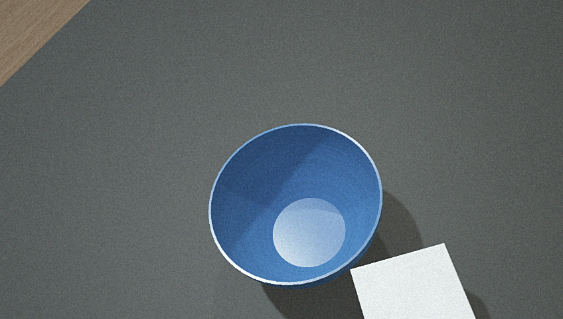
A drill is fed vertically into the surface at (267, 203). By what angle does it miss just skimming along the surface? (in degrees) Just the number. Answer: 38
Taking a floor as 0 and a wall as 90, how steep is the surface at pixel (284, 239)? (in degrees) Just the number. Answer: 0
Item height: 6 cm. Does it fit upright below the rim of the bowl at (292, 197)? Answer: yes
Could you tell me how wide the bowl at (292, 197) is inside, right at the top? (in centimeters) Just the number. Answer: 17
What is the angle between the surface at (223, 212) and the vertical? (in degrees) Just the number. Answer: 15
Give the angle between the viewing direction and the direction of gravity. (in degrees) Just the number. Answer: 33
